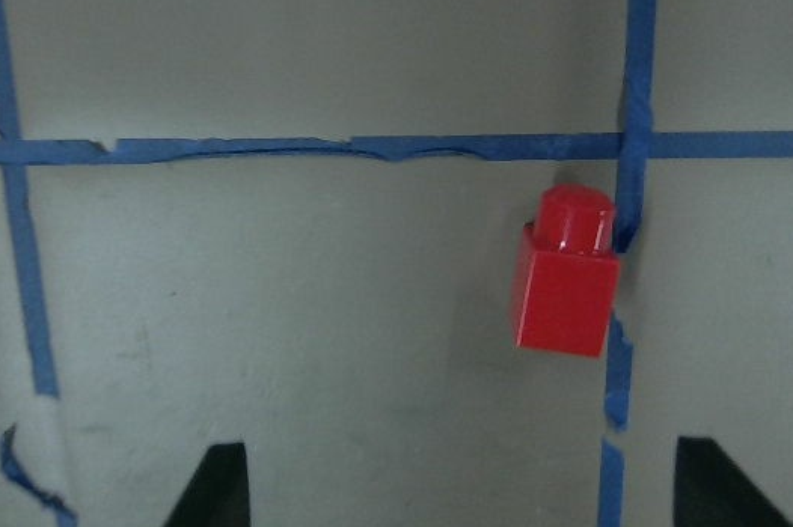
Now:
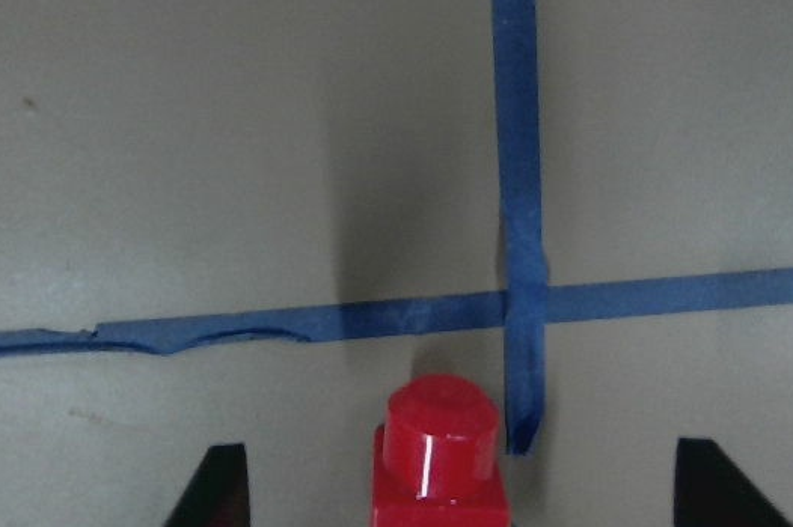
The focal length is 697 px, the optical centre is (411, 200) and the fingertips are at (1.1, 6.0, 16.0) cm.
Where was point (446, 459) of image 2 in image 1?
[579, 226]
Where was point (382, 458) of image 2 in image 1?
[533, 233]
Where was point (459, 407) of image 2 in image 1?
[589, 198]
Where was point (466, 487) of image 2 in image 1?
[591, 247]
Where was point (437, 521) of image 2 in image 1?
[572, 264]
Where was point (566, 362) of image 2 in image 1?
[659, 187]
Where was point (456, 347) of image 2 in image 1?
[584, 171]
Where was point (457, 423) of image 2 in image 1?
[590, 203]
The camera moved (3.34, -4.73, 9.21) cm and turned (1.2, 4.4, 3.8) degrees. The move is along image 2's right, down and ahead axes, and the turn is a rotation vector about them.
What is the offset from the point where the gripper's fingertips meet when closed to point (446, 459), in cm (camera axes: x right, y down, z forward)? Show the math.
Match in image 1: (579, 226)
Lens distortion: small
Without the rotation = (579, 226) rotated by (-1.2, -4.4, -3.8) degrees = (525, 231)
Disparity in y = 231 - 459 = -228 px
Pixels from centre = 231 - 200 = 31 px
Depth = (focal length * move down - pixels from centre * move ahead) / disparity = (697 * (-4.73) - 31 * 9.21) / (-228) = (-3296.81 - 285.51) / (-228) = -3582.32 / (-228) = 15.7 cm
Right of the camera = (x - centre x) * depth / focal length = (446 - 411) * 15.7 / 697 = 0.8 cm
Down from the camera = (y - centre y) * depth / focal length = (459 - 200) * 15.7 / 697 = 5.8 cm
Offset = (right, down, depth) - fingertips = (0.8, 5.8, 15.7) - (1.1, 6.0, 16.0) = (-0.3, -0.2, -0.3) cm
Between the fingers? yes
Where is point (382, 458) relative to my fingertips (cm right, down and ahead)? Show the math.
Match in image 1: (533, 233)
Lens distortion: small
Without the rotation = (533, 233) rotated by (-1.2, -4.4, -3.8) degrees = (481, 241)
Disparity in y = 241 - 458 = -217 px
Pixels from centre = 241 - 200 = 41 px
Depth = (focal length * move down - pixels from centre * move ahead) / disparity = (697 * (-4.73) - 41 * 9.21) / (-217) = (-3296.81 - 377.61) / (-217) = -3674.42 / (-217) = 16.9 cm
Right of the camera = (x - centre x) * depth / focal length = (382 - 411) * 16.9 / 697 = -0.7 cm
Down from the camera = (y - centre y) * depth / focal length = (458 - 200) * 16.9 / 697 = 6.3 cm
Offset = (right, down, depth) - fingertips = (-0.7, 6.3, 16.9) - (1.1, 6.0, 16.0) = (-1.8, 0.3, 0.9) cm
Between the fingers? maybe
